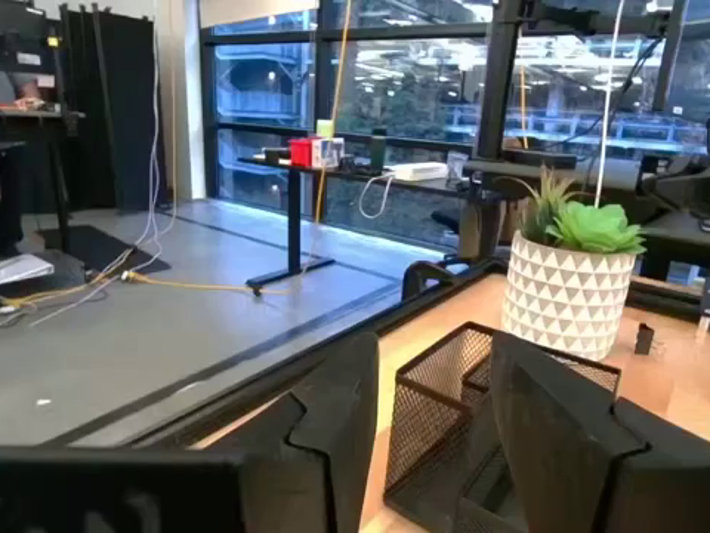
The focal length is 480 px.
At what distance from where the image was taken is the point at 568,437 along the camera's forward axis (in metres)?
0.065

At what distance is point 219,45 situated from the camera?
450.5cm

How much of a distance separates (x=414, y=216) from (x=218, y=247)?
4.743 ft

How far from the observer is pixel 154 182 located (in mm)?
4253

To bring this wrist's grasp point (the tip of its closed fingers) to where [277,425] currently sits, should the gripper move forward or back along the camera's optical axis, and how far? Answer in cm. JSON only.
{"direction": "back", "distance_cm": 4.5}

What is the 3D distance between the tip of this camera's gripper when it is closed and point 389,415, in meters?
0.309

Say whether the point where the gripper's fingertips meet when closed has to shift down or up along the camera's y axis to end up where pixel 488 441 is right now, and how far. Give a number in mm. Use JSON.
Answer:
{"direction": "down", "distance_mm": 91}

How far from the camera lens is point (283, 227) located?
409.8 cm

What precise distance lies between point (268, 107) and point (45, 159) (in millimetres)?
1786

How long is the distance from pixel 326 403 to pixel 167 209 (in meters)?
4.817

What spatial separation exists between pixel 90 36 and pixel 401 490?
4.319 metres

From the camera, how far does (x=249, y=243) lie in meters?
3.640

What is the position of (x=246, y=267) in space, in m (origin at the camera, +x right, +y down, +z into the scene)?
(-0.696, 0.006, 3.133)

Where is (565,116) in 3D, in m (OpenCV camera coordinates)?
(1.338, -0.952, 2.970)

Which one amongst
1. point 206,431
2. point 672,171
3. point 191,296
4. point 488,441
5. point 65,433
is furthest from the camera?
point 191,296

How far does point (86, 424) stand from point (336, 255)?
208.6 cm

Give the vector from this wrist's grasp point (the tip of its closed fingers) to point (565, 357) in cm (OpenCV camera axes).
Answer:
(17.0, 6.0, 30.3)

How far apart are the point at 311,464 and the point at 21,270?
301.2cm

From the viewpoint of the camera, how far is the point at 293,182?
2.784m

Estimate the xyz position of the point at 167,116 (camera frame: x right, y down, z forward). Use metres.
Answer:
(-1.674, -1.348, 4.386)

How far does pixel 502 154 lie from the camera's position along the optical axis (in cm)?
115.2

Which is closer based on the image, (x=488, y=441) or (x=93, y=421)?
(x=488, y=441)

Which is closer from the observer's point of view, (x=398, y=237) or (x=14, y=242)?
(x=14, y=242)

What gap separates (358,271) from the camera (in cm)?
317.2

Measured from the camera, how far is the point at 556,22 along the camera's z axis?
3.474 ft

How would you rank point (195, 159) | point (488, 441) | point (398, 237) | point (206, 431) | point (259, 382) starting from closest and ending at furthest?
point (488, 441), point (206, 431), point (259, 382), point (398, 237), point (195, 159)
